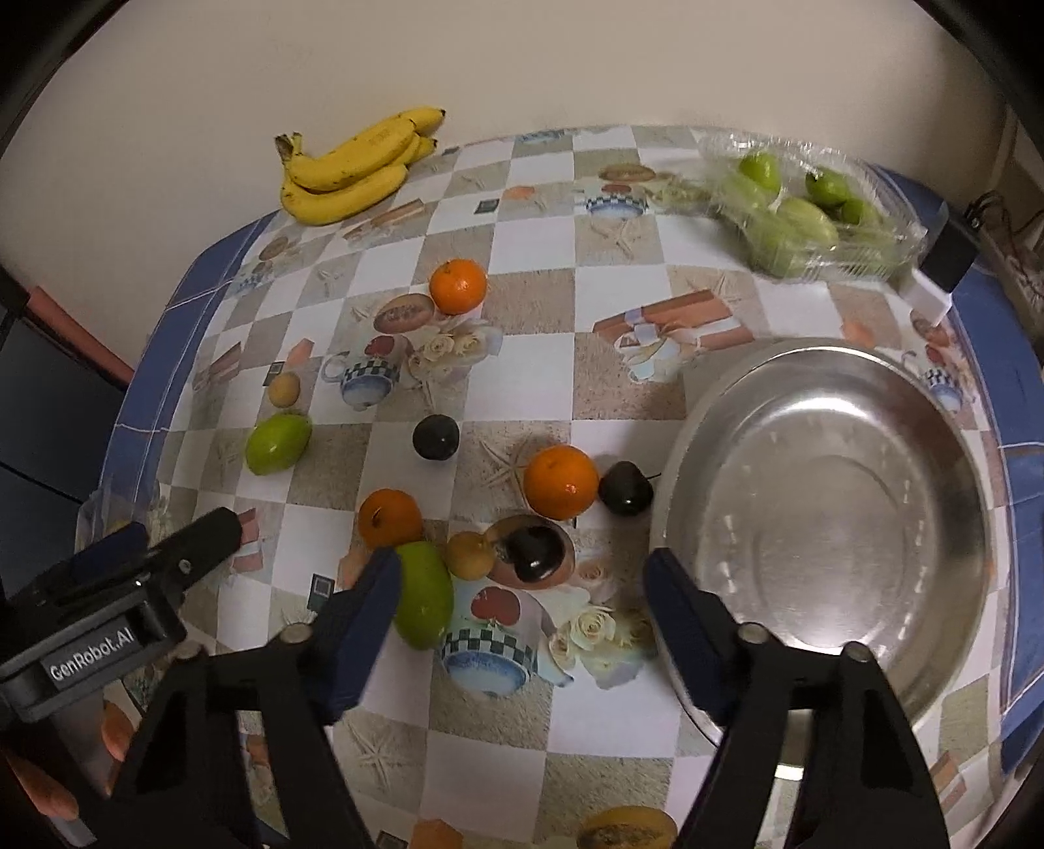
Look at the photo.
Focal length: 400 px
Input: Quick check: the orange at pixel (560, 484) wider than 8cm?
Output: no
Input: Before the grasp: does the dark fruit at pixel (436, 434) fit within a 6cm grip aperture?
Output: yes
